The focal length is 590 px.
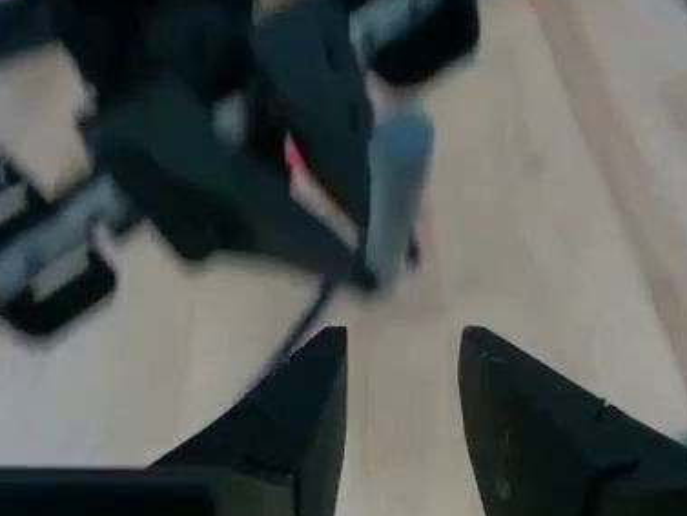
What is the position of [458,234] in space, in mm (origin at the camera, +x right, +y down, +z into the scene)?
(63, -13, 323)

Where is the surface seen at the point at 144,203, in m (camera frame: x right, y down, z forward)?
(-0.054, -0.015, 0.161)

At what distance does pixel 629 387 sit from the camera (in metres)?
0.249

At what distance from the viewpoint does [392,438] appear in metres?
0.265

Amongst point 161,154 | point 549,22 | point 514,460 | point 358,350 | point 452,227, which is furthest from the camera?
point 549,22

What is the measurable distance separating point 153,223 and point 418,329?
16.4 centimetres

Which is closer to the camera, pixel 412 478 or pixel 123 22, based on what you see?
pixel 123 22

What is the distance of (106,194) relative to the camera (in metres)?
0.171

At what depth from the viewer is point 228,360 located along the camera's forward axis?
1.036 feet

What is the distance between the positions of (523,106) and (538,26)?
0.274 ft

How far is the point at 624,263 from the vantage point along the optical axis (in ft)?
0.932

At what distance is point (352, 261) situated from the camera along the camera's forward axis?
134mm

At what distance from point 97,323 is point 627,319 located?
0.294m

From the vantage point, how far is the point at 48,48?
60.6cm

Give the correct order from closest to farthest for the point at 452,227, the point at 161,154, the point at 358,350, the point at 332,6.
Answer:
the point at 161,154 < the point at 332,6 < the point at 358,350 < the point at 452,227

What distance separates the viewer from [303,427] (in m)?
0.068

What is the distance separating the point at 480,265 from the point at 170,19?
0.197 metres

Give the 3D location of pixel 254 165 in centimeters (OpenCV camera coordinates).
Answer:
(-2.2, -2.3, 14.7)

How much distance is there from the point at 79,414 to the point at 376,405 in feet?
0.546

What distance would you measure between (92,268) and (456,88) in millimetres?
284

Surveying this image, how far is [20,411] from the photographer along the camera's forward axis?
336 mm

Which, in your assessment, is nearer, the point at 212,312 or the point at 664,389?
the point at 664,389

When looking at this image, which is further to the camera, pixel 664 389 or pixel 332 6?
pixel 664 389
